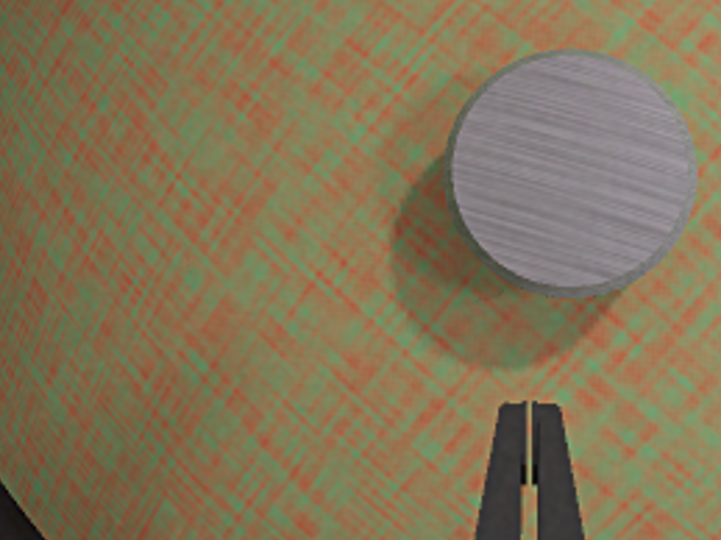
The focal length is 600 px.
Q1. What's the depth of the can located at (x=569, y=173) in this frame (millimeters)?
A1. 183 millimeters or so.

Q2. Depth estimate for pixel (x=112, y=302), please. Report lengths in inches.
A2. Approximately 12 inches.

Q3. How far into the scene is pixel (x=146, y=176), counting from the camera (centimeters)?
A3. The camera is 28 centimeters from pixel (x=146, y=176).

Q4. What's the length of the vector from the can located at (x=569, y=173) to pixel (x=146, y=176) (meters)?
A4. ~0.20 meters

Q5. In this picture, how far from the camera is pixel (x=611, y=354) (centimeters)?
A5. The depth is 21 centimeters.

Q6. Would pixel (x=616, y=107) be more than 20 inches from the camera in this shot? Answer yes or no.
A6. No

